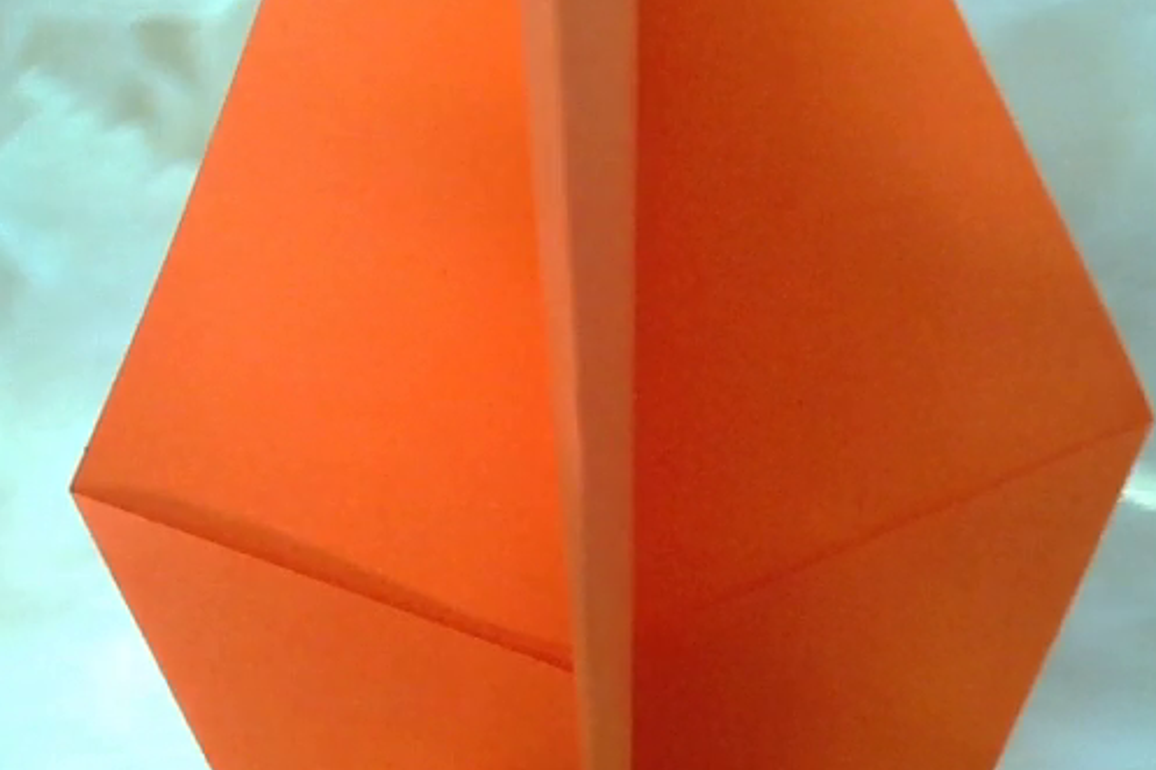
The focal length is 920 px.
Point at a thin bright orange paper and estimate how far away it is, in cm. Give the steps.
Location: (498, 259)
Opposite edges: (170, 252), (1066, 603)
Size in pixels = sqrt((1066 - 170)^2 + (603 - 252)^2) = 962 px
Physical size: about 8.3 cm
Depth = focal length * physical size / size in pixels = 920 * 8.3 / 962 = 7.9 cm
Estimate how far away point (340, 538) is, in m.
0.08
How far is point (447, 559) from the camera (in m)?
0.08
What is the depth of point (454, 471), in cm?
7.6
